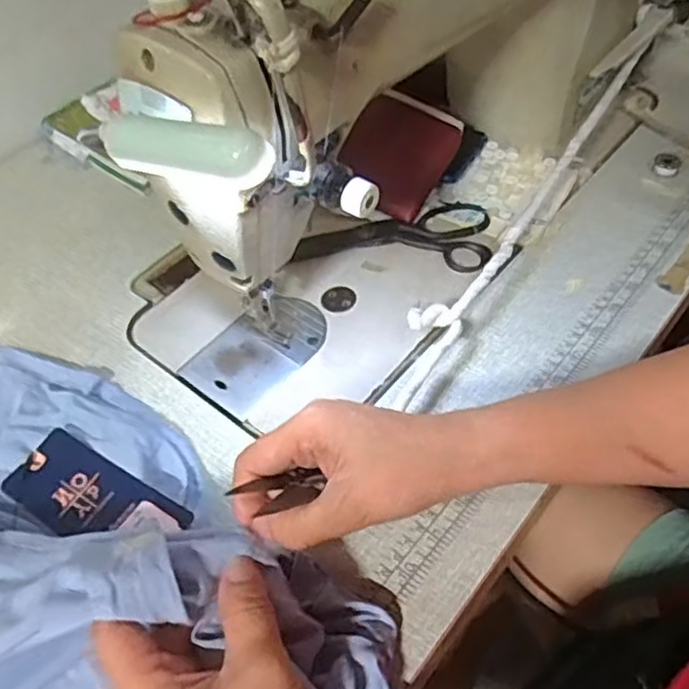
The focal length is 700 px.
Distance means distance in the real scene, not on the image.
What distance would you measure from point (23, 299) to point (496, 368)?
1.104 ft

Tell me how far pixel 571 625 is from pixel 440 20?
427mm

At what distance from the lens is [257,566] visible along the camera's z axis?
0.320 m

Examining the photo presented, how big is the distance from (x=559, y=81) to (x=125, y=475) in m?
0.431

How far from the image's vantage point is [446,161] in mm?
540

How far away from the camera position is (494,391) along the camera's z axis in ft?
1.416

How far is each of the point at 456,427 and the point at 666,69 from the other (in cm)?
50.2

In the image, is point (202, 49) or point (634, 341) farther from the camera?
point (634, 341)

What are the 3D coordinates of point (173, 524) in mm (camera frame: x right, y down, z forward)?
(-89, 94, 371)

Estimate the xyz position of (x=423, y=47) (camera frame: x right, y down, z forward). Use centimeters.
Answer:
(4.3, -16.3, 37.5)

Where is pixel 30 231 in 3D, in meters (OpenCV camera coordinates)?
(-0.243, -0.088, 0.546)

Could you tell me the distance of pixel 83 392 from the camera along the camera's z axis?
446 millimetres

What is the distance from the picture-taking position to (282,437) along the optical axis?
0.329m

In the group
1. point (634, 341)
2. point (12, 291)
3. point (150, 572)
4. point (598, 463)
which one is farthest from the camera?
point (12, 291)

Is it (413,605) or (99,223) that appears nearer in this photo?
(413,605)

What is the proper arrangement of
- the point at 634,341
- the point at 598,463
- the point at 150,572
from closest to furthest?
the point at 150,572 → the point at 598,463 → the point at 634,341

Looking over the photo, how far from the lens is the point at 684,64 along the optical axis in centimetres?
65.5

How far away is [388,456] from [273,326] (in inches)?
6.98

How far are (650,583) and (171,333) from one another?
0.382m

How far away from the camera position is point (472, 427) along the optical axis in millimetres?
338

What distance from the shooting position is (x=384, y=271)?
0.507 m

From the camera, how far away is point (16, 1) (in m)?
0.563
